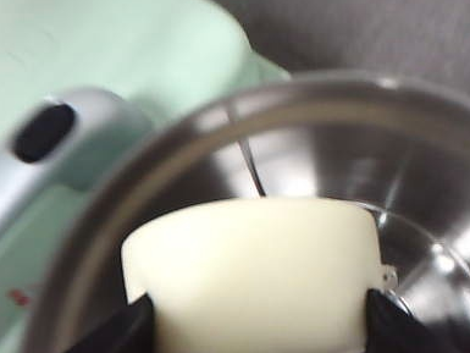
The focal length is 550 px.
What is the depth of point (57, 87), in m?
0.229
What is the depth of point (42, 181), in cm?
17.4
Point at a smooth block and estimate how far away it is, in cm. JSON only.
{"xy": [255, 282], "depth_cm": 10.1}
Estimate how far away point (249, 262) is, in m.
0.102
